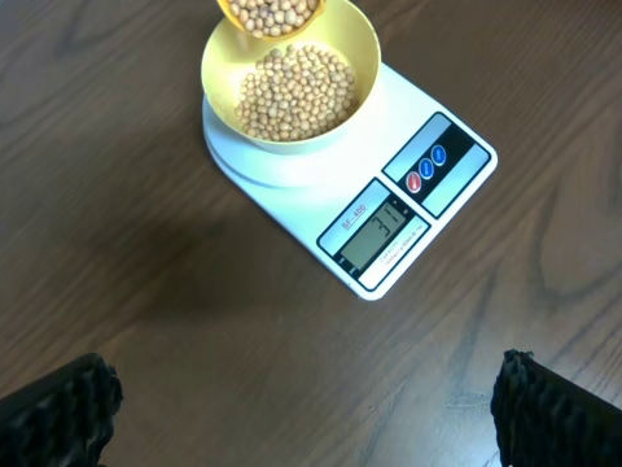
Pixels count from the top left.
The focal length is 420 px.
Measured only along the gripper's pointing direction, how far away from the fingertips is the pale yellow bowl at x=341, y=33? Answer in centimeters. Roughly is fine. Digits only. 27
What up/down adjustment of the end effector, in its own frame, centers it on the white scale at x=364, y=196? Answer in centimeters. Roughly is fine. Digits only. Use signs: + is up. -4
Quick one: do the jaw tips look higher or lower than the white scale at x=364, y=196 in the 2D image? lower
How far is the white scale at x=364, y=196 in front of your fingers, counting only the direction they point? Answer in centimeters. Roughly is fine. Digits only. 22
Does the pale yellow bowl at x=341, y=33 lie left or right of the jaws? right
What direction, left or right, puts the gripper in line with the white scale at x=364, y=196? right
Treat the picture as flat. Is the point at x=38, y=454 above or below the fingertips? below
